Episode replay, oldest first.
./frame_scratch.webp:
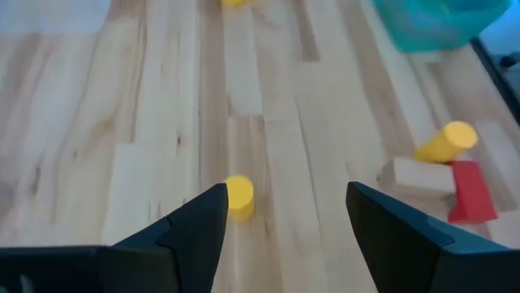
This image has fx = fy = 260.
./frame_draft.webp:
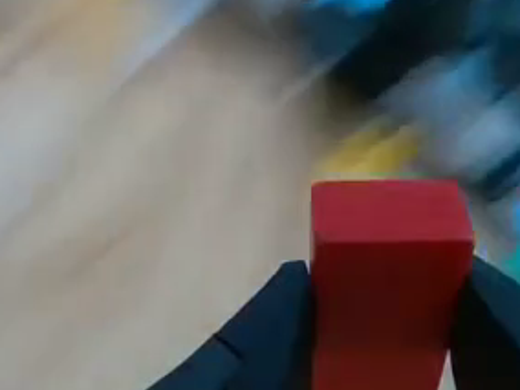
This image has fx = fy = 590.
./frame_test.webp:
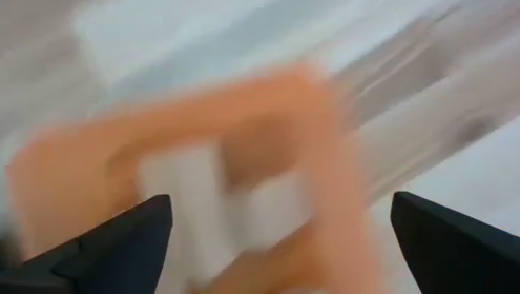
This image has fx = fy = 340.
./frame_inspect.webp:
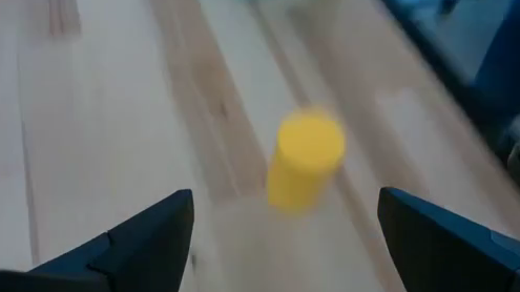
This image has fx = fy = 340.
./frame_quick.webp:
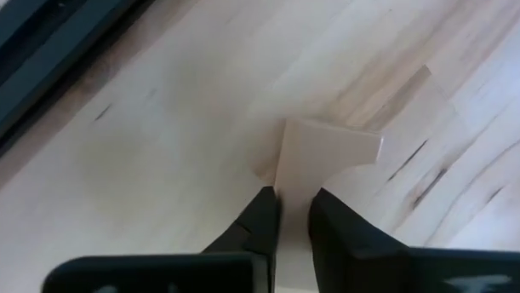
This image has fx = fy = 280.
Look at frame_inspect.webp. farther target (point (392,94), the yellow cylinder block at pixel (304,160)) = Point (392,94).
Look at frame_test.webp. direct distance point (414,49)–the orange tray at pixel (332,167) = 9 centimetres.
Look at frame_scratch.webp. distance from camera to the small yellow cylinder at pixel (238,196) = 22 centimetres.
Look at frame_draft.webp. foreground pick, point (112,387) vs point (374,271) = Point (374,271).
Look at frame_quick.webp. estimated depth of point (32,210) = 10 centimetres.
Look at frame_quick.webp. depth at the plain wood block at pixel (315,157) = 11 centimetres.
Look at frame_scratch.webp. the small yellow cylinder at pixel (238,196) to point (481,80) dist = 38 centimetres.
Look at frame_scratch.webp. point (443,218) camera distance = 28 centimetres.
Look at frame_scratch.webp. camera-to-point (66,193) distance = 28 centimetres.
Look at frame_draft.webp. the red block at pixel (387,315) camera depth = 9 centimetres.
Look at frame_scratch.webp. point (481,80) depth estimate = 36 centimetres.
